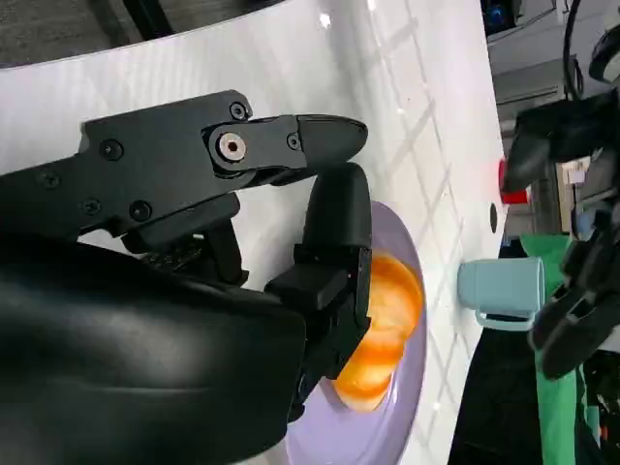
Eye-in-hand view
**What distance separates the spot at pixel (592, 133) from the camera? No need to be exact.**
about 223 mm

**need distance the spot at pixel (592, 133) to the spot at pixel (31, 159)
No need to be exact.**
about 283 mm

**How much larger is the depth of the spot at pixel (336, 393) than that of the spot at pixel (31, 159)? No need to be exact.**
about 147 mm

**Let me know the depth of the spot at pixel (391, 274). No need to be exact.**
about 282 mm

